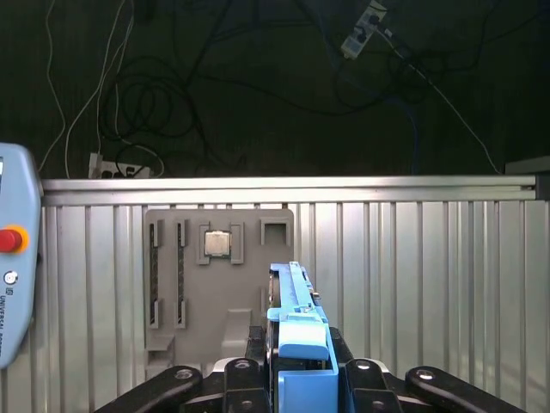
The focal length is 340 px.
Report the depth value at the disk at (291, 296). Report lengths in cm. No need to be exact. 18
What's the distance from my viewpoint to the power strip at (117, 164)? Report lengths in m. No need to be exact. 1.29
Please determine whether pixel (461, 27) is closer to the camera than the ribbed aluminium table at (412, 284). No
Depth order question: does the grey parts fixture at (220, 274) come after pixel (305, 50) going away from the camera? No
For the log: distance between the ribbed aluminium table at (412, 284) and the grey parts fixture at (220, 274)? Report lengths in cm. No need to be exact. 28
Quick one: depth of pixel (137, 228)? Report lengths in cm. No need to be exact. 48
